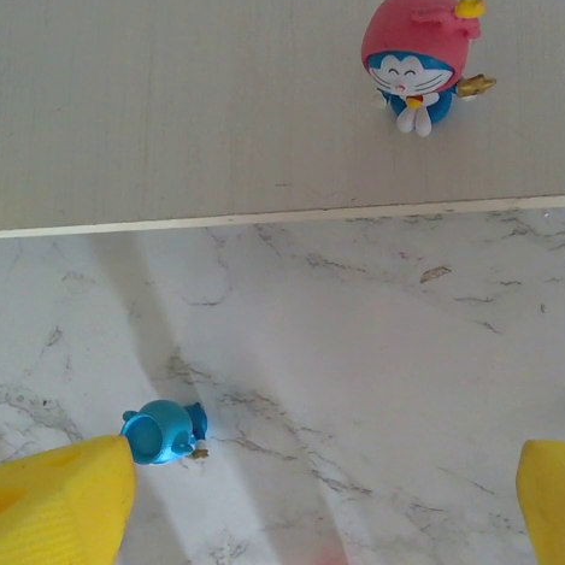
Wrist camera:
Question: If x increases rightward in the image, is the image x of the red-hooded blue-and-white toy at (422,58) minus the image x of the blue toy at (163,431) positive or negative?
Answer: Positive.

Question: Viewed in portrait after a clockwise quarter-turn, does the red-hooded blue-and-white toy at (422,58) lie toward the top or bottom?
Answer: Bottom.

Question: Suppose the arm on whichever side of the frame is closer handles the blue toy at (163,431). Is that the right-side arm?
Answer: No.

